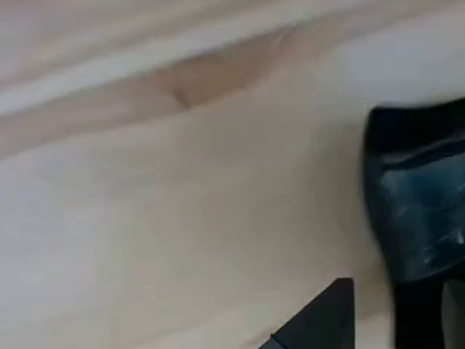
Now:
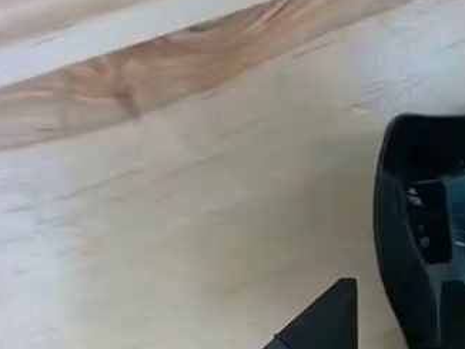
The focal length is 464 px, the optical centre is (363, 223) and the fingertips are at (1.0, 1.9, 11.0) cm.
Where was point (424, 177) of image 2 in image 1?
[394, 156]
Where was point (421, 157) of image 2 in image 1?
[391, 140]
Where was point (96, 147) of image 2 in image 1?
[156, 130]
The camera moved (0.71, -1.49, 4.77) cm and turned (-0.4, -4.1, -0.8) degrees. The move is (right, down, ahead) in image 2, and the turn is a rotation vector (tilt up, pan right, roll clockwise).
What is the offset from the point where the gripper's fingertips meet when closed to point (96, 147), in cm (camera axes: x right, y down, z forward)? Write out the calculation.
In image 1: (156, 130)
Lens distortion: small
Without the rotation = (156, 130) rotated by (0.4, 4.1, 0.8) degrees = (196, 127)
Parallax in x = 196 − 96 = 100 px
Pixels from centre = 196 − 363 = -167 px
Depth = (focal length × move right − pixels from centre × move ahead) / parallax = (464 × 0.71 − (-167) × 4.77) / 100 = (329.44 − (-796.59)) / 100 = 1126.03 / 100 = 11.3 cm
Right of the camera = (x − centre x) × depth / focal length = (96 − 363) × 11.3 / 464 = -6.5 cm
Down from the camera = (y − centre y) × depth / focal length = (147 − 223) × 11.3 / 464 = -1.9 cm
From the fingertips = (right, down, depth) − fingertips = (-6.5, -1.9, 11.3) − (1.0, 1.9, 11.0) = (-7.5, -3.8, 0.3) cm
Between the fingers? no
